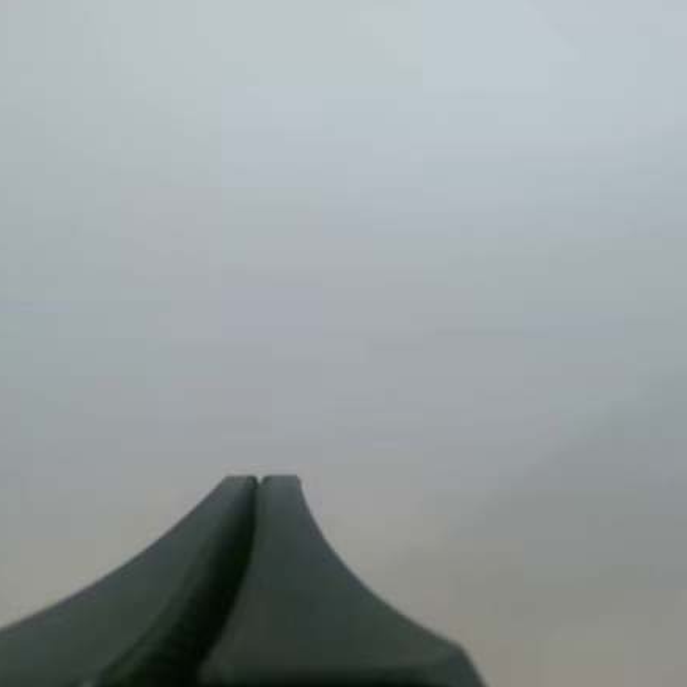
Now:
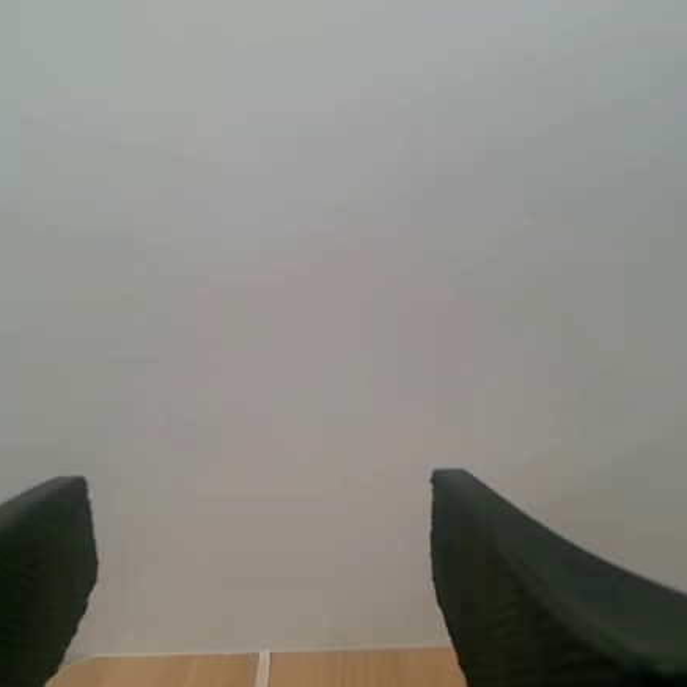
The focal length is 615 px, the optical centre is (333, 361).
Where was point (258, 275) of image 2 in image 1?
[235, 230]
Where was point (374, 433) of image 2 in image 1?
[312, 393]
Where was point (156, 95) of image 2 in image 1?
[186, 76]
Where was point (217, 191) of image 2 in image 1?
[217, 155]
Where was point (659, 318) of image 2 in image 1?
[553, 311]
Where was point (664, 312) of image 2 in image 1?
[557, 306]
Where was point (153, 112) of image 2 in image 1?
[180, 88]
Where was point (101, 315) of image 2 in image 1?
[94, 248]
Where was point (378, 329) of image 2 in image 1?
[327, 291]
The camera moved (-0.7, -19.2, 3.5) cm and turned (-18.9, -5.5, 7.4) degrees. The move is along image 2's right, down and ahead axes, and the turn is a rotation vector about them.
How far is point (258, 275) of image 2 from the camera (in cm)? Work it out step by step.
Same point in image 1: (235, 230)
Lens distortion: small
Corrected for the turn = (235, 230) rotated by (18.9, 5.5, -7.4) degrees = (254, 9)
Shift in y = 9 - 275 = -266 px
Pixels from centre = 9 - 361 = -352 px
Depth = (focal length * move down - pixels from centre * move ahead) / shift = (615 * (-19.2) - (-352) * 3.5) / (-266) = (-11808 - (-1232)) / (-266) = -10576 / (-266) = 39.8 cm
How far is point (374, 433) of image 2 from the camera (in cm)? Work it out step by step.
Same point in image 1: (312, 393)
Lens distortion: small
Corrected for the turn = (312, 393) rotated by (18.9, 5.5, -7.4) degrees = (363, 185)
Shift in y = 185 - 433 = -248 px
Pixels from centre = 185 - 361 = -176 px
Depth = (focal length * move down - pixels from centre * move ahead) / shift = (615 * (-19.2) - (-176) * 3.5) / (-248) = (-11808 - (-616)) / (-248) = -11192 / (-248) = 45.1 cm
